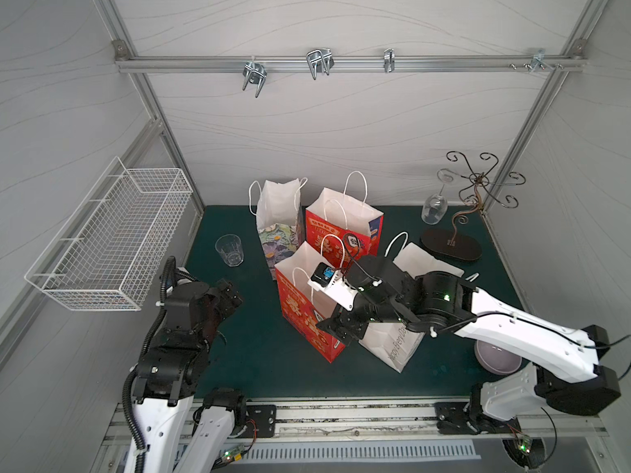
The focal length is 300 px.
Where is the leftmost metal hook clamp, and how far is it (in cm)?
(258, 72), 80.9 cm
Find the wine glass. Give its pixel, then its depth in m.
(434, 209), 0.945 m
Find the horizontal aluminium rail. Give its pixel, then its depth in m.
(123, 63), 0.781 m
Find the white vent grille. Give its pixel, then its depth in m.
(359, 452), 0.712 m
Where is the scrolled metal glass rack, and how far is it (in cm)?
(461, 247), 108.6 cm
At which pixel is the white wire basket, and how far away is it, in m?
(110, 254), 0.697 m
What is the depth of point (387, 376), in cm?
82.9
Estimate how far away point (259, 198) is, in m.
0.89
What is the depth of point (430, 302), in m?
0.42
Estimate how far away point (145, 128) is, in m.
0.91
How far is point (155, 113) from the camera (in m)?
0.92
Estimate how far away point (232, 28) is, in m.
0.78
